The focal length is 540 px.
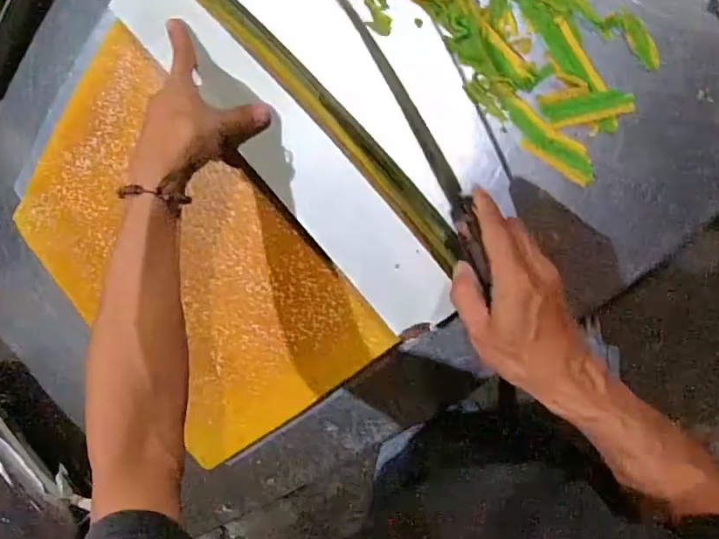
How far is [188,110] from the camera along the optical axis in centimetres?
37.5

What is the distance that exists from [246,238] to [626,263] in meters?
0.352

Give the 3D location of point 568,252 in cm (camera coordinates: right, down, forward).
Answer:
(18.2, -1.5, 44.4)

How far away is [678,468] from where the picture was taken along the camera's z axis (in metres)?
0.310

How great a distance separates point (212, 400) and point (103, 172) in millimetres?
286

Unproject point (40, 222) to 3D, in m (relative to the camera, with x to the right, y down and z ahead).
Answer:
(-0.407, -0.063, 0.602)

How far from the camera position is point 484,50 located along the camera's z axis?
401 mm

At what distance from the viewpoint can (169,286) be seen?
36.7cm

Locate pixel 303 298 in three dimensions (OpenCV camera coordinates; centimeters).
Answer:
(-5.3, 2.7, 50.3)

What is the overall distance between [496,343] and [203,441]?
1.373ft

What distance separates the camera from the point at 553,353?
0.335m

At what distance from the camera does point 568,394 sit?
0.337 meters

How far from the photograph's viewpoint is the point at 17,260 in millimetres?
652

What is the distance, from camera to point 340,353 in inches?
20.22

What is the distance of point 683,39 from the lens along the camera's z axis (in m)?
0.348
